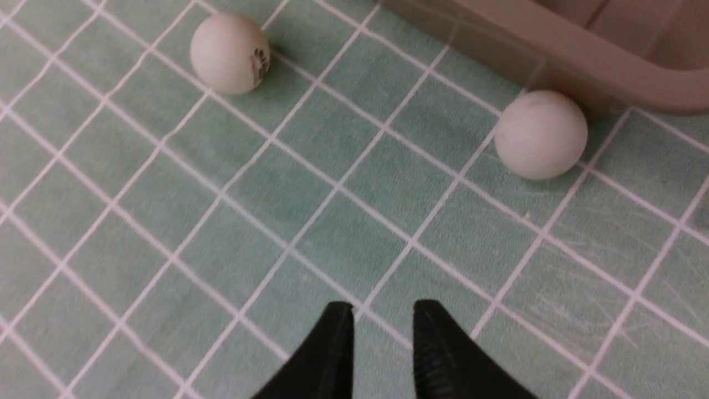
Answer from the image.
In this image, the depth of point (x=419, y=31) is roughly 11.0 inches.
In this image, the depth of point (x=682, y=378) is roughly 8.6 inches.
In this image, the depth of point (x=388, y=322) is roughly 9.4 inches.
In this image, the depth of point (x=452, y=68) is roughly 10.7 inches.
